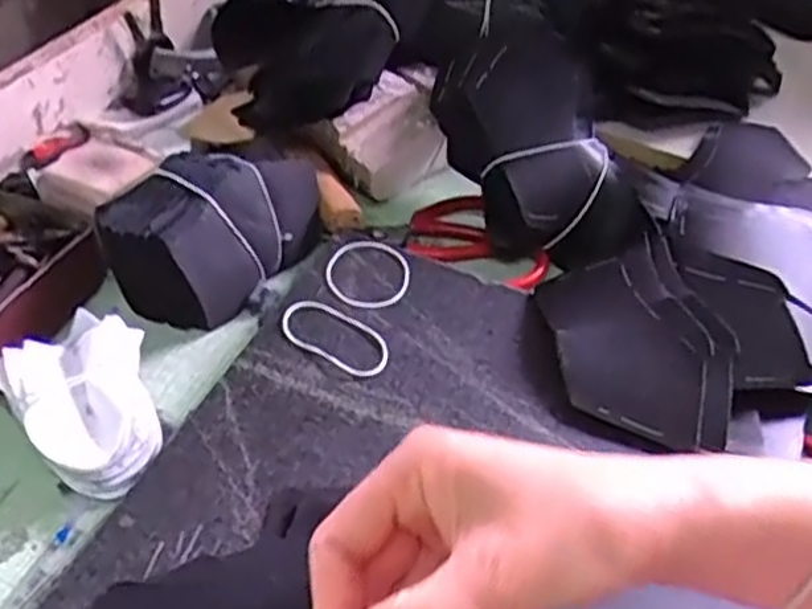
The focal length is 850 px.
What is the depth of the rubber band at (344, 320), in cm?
48.1
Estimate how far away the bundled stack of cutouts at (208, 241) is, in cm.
52.8
